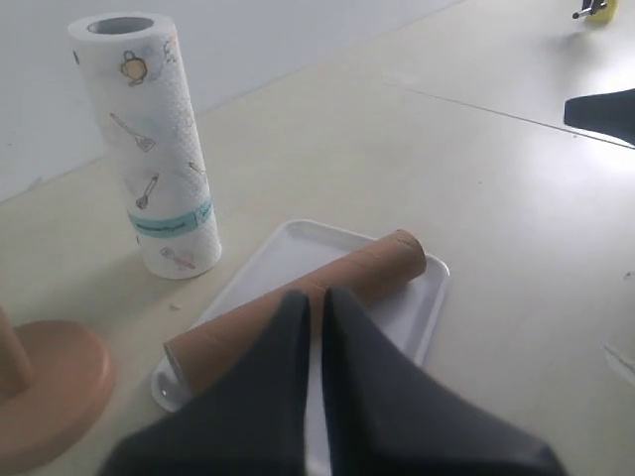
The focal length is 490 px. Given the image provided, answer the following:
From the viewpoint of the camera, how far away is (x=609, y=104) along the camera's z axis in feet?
1.293

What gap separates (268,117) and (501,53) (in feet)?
1.876

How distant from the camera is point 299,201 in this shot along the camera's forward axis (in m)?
0.614

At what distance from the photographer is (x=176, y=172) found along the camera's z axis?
0.429m

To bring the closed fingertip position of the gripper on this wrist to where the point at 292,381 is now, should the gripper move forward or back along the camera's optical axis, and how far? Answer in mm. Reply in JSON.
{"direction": "back", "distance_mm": 45}

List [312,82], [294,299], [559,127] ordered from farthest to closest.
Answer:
[312,82] > [559,127] > [294,299]

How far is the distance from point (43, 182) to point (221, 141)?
0.813ft

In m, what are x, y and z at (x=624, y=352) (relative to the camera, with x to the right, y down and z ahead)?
(0.264, 0.117, 0.421)

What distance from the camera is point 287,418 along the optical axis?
6.3cm

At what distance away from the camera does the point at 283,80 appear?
95.0 cm

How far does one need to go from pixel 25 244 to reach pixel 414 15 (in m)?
1.077

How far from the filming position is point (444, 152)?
0.713m

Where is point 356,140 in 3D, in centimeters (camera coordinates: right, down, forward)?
(6.3, -11.6, 74.7)

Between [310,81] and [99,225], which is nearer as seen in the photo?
[99,225]

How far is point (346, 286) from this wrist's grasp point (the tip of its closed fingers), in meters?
0.312

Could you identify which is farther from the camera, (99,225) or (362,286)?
(99,225)

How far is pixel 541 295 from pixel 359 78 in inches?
23.71

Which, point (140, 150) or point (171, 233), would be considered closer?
point (140, 150)

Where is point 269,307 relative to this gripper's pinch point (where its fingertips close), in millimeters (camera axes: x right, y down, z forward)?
(-40, 44, 282)

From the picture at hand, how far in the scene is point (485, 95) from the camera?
0.874 metres

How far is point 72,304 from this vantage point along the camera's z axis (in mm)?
474

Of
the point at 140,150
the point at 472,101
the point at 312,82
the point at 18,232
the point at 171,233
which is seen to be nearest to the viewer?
the point at 140,150

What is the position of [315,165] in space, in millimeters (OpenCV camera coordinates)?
(-1, -71, 688)

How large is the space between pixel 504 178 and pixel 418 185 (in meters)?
0.117

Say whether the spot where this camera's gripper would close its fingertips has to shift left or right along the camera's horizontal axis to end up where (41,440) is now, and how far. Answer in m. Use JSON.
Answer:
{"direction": "left", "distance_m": 0.193}

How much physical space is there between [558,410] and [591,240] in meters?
0.239

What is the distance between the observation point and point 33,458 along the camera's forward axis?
0.342 metres
